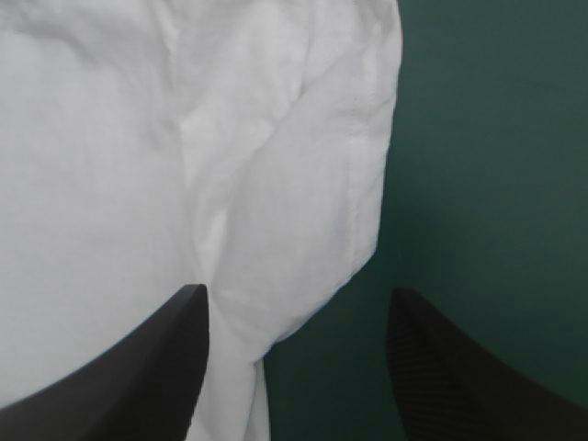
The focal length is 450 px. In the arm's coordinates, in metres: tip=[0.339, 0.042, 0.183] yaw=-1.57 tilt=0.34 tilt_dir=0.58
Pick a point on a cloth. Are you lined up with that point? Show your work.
Cloth: at (188, 141)
Going straight down, the gripper lands at: (335, 250)
Offset right in the picture ≈ -0.077 m
Offset up in the picture ≈ 0.052 m
Picture right, in the arm's axes = (cos(yaw), sin(yaw)) = (cos(-1.57), sin(-1.57)) = (0.001, -1.000)
Picture up, in the arm's axes = (-sin(yaw), cos(yaw)) = (1.000, 0.001)
Move = offset right × picture right + offset up × picture up = -0.077 × (0.001, -1.000) + 0.052 × (1.000, 0.001) = (0.052, 0.077) m
New position = tip + move = (0.339, 0.042) + (0.052, 0.077) = (0.391, 0.119) m
Length of the move = √(0.052² + 0.077²) = 0.093 m
Lined up (within 0.02 m)? 0.093 ≥ 0.02, so no
